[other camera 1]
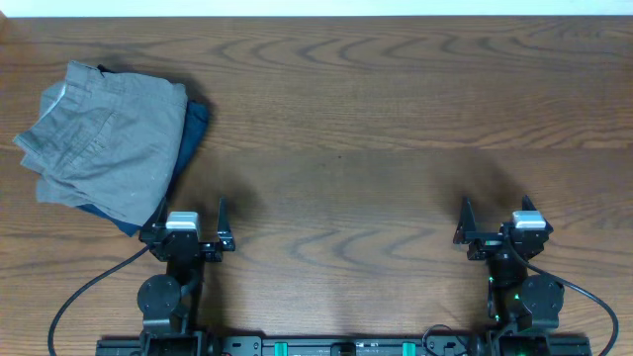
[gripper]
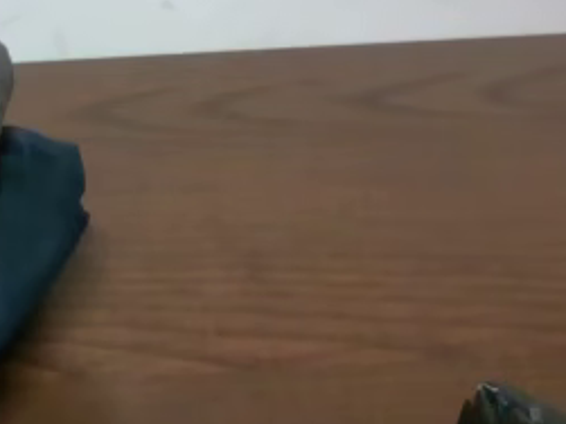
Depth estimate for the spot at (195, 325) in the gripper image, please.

roughly 34.6 cm

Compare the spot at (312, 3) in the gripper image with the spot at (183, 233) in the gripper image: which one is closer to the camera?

the spot at (183, 233) in the gripper image

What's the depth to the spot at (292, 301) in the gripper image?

roughly 36.7 cm

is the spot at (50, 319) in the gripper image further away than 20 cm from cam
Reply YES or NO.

YES

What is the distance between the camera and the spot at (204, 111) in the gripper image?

roughly 52.0 cm

